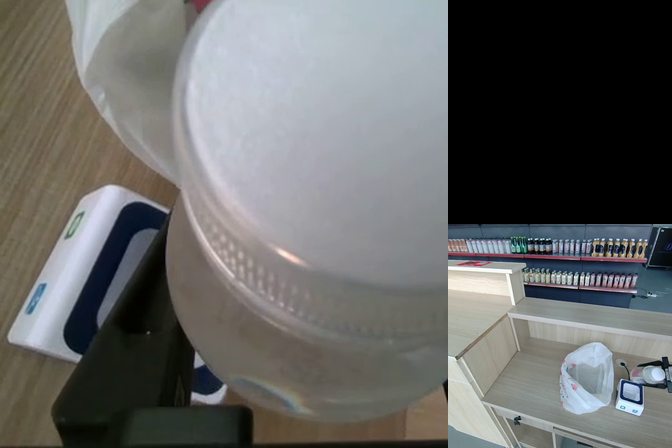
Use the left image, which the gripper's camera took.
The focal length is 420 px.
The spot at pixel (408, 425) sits 369 mm from the camera.
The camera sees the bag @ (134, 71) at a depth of 253 mm.
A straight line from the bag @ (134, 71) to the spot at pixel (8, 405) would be 199 mm long.
